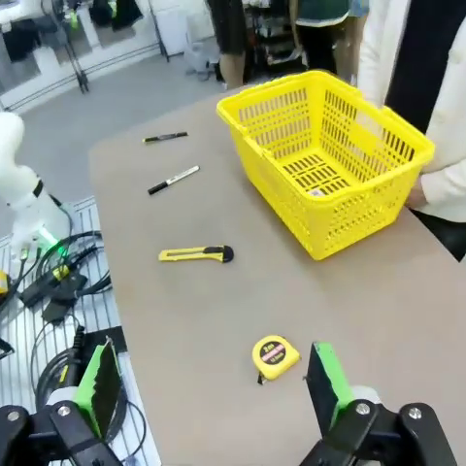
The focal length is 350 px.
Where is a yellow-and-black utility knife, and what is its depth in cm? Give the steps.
Position in the image: (218, 252)
Edge pixels: (159, 254), (233, 254)
Span in pixels = 233 − 159 = 74 px
Actual span ≈ 14.5 cm
Depth = focal length × actual span ÷ span in pixels = 350 × 14.5 ÷ 74 = 68.6 cm
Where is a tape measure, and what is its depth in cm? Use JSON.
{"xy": [274, 354], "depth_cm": 49.1}
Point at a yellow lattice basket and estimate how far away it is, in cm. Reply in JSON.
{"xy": [335, 160], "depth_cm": 73.8}
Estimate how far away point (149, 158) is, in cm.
91.4
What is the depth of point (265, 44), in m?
2.744
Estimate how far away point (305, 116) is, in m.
0.730
